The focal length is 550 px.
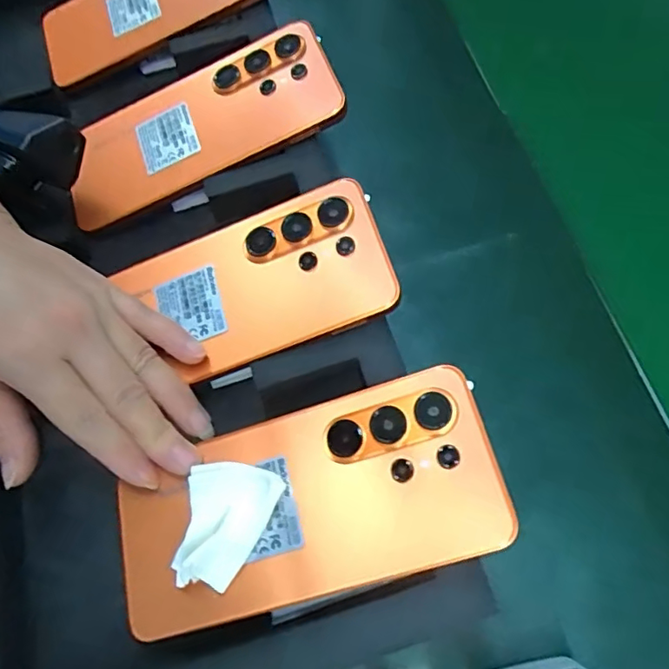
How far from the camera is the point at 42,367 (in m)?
0.23

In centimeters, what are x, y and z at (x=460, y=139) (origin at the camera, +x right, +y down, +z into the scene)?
(10.1, -15.6, 44.3)

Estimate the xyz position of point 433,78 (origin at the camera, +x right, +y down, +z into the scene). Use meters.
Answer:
(0.082, -0.212, 0.457)

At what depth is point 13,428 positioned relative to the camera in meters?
0.25

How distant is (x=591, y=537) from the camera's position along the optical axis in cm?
31.6

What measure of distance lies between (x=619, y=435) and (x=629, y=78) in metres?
1.01

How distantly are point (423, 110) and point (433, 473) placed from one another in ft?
1.10

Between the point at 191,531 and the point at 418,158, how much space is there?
0.33 meters

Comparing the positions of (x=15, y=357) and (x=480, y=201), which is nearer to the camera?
(x=15, y=357)

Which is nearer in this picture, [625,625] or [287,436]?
[287,436]

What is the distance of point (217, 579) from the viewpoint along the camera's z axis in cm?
23.2

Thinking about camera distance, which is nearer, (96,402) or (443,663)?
(96,402)

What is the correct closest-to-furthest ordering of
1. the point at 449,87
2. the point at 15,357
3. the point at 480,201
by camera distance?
the point at 15,357 < the point at 480,201 < the point at 449,87

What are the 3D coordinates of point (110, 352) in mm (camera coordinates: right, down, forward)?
(-101, 8, 249)

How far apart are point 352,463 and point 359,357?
2.00 inches

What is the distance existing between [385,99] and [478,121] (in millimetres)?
82

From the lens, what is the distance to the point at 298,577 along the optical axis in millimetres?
229

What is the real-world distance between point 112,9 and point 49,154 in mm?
159

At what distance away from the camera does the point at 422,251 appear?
39.0 centimetres

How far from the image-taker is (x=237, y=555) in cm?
23.5

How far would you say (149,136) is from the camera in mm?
336

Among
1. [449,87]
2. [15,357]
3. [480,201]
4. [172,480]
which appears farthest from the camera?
[449,87]

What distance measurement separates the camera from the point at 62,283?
0.825 feet
